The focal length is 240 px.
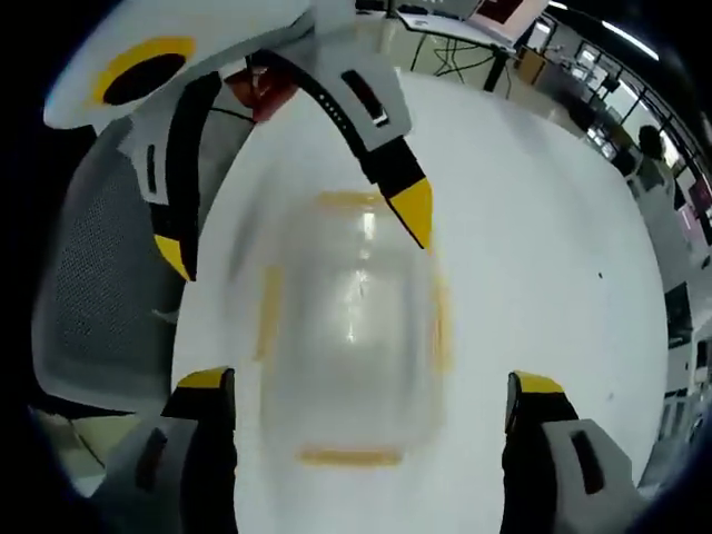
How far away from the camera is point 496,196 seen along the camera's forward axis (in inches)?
10.65

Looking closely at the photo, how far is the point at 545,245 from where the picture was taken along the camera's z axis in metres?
0.25

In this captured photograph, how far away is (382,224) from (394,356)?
0.13m

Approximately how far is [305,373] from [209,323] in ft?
0.35

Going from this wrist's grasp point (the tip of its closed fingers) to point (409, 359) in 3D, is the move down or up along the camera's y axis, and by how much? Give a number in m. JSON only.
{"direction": "down", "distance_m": 0.022}

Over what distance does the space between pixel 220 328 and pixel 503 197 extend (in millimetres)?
372

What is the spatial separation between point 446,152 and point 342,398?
1.078 ft

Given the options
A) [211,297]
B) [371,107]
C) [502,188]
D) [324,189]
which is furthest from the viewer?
[502,188]

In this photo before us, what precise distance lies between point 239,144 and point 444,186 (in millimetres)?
311

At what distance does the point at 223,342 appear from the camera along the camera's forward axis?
0.614 feet

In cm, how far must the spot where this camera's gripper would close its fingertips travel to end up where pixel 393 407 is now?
8.2

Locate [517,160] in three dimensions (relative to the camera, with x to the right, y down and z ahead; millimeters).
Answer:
(263, -192, 310)

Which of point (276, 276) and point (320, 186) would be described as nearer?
point (276, 276)

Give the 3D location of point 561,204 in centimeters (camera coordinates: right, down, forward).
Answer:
(33.7, -11.7, 28.8)

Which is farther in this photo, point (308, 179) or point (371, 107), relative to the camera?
point (308, 179)

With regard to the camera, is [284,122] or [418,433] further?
[284,122]

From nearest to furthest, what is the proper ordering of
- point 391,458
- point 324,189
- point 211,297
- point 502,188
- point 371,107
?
point 371,107 < point 391,458 < point 211,297 < point 324,189 < point 502,188

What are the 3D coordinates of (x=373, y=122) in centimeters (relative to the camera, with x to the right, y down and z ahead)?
(0.3, -5.7, 7.8)

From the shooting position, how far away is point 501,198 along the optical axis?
0.887 ft

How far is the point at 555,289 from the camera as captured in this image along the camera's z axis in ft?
0.75

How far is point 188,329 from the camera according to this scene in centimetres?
18.7

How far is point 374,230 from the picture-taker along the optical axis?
0.24 m

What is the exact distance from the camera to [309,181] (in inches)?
10.04

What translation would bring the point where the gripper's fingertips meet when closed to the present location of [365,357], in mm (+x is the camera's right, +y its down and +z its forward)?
(-11, 18, 66)

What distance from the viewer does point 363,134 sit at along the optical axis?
0.261ft

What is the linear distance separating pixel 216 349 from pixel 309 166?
9.12 inches

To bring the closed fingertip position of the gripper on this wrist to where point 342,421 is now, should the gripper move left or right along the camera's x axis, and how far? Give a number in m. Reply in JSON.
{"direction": "left", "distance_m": 0.031}
